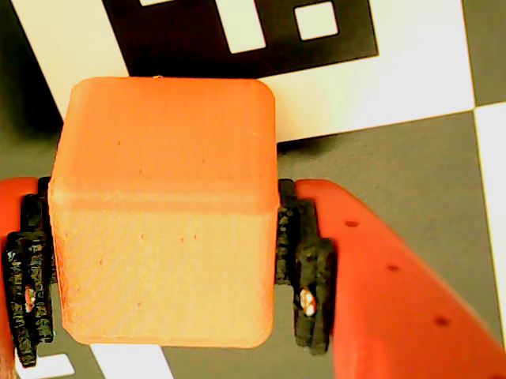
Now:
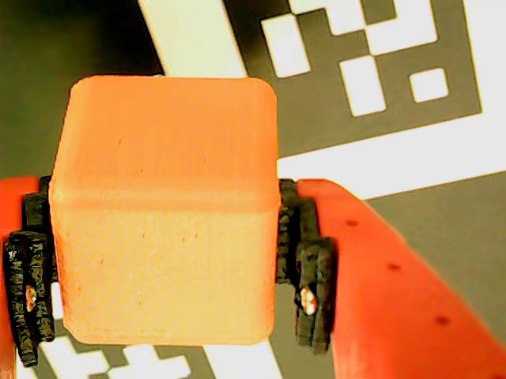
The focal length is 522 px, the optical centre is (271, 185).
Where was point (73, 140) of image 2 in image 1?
moved
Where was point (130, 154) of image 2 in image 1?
moved
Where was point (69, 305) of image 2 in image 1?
moved
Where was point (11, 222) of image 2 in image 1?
moved
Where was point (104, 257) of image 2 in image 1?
moved
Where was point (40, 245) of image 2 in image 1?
moved
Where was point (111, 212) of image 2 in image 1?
moved
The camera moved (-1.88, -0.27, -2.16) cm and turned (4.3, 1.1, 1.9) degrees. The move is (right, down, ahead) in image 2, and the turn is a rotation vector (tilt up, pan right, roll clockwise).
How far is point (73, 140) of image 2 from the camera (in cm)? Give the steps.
In image 1: it moved, so can't triangulate
Depth by eye ≈ 11.0 cm
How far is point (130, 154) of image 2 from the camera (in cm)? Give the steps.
In image 1: it moved, so can't triangulate
Depth by eye ≈ 10.9 cm
